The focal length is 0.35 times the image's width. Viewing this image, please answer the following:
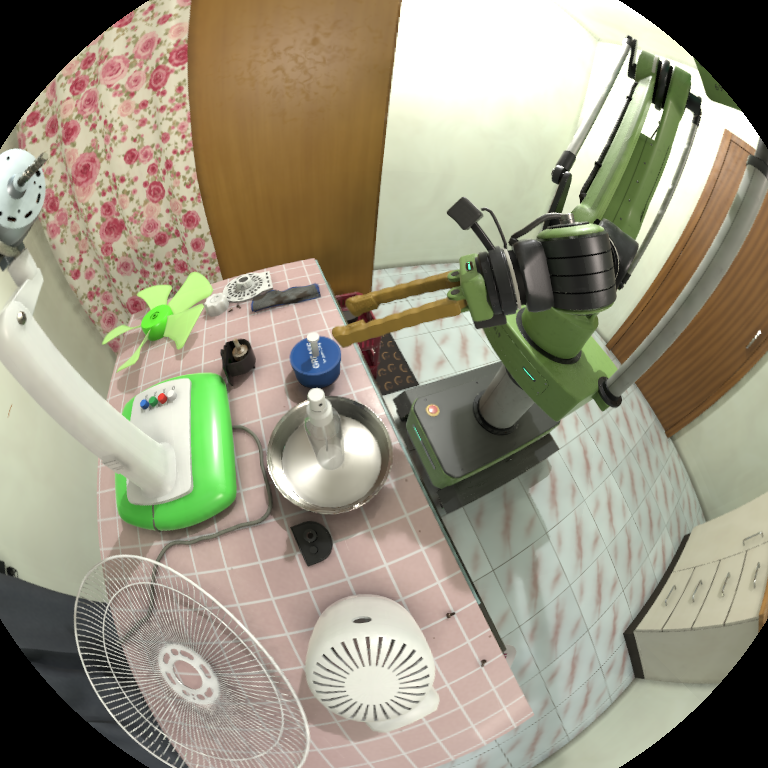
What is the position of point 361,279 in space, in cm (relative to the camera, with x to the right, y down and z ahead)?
(-10.2, -47.4, 116.6)

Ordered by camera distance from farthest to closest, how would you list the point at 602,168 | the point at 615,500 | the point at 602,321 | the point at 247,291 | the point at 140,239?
the point at 602,321
the point at 615,500
the point at 140,239
the point at 247,291
the point at 602,168

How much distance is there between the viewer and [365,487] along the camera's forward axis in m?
0.312

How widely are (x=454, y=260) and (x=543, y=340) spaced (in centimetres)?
174.9

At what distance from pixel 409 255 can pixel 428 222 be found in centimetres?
29.1

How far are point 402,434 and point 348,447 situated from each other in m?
0.814

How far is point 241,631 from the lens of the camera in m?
0.193

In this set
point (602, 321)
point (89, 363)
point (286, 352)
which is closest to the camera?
point (286, 352)

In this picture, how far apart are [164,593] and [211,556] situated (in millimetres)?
89

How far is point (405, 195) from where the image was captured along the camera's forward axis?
1.423m

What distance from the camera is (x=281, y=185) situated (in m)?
0.695

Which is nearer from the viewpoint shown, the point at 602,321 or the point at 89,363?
the point at 89,363

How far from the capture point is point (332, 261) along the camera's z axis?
103.3 centimetres

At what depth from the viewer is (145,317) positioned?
0.417 metres

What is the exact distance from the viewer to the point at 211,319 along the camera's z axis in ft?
1.544

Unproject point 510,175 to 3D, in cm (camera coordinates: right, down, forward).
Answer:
(94.2, -155.3, 144.6)

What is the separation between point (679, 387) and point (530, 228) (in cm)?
216.8

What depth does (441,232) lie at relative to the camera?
5.737 ft

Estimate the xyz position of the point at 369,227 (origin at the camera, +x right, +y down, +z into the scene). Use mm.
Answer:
(-58, -627, 963)

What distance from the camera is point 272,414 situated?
1.207 feet

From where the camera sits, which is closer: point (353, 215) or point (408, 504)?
point (408, 504)

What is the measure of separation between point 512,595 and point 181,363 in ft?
4.195
